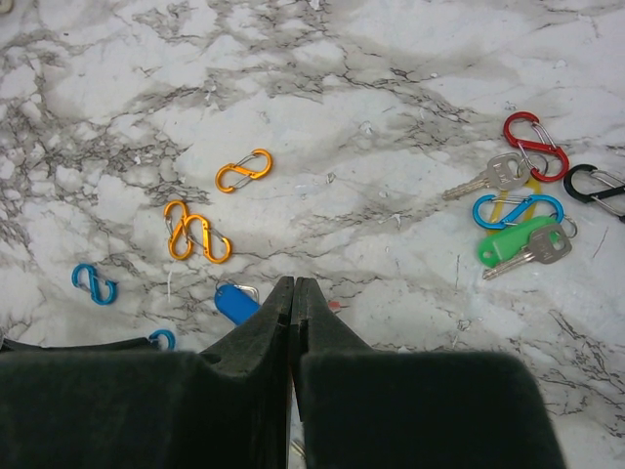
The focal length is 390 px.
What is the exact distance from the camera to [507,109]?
256mm

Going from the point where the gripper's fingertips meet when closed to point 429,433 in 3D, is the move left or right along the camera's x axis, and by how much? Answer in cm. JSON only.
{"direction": "right", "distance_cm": 1.6}

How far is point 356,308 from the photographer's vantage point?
267 mm

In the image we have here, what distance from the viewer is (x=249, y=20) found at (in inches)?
13.10

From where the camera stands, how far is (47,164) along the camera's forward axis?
0.383m

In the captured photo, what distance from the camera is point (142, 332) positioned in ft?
1.047

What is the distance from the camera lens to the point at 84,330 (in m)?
0.338

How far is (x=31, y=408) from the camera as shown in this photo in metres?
0.031

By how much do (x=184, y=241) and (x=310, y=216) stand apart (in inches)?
4.37

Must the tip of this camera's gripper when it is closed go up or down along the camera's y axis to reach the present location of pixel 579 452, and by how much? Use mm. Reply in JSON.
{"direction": "down", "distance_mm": 105}

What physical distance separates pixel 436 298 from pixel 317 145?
0.141 meters

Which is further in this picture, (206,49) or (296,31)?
(206,49)

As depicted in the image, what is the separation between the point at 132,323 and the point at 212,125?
0.595ft

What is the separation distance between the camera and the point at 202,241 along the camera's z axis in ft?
1.029

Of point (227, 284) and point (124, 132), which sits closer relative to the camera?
point (227, 284)

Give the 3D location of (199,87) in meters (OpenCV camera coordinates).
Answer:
(-0.101, -0.132, 0.338)

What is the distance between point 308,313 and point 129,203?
0.295 m

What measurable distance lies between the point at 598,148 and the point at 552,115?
0.034 m

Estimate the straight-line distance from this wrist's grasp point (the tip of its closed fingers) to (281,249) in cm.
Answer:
14.3

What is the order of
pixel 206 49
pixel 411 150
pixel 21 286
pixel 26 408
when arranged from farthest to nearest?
1. pixel 21 286
2. pixel 206 49
3. pixel 411 150
4. pixel 26 408

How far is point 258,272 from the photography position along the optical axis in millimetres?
295

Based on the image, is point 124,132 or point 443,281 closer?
point 443,281

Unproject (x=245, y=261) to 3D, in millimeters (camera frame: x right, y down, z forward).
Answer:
(-53, 19, 299)

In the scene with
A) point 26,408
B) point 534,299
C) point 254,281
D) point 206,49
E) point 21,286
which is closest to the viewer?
point 26,408

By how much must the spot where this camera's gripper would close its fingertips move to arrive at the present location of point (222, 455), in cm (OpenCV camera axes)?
(-0.3, 0.5, -10.8)

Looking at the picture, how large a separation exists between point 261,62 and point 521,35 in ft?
0.647

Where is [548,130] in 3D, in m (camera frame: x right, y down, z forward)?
(0.152, -0.069, 0.246)
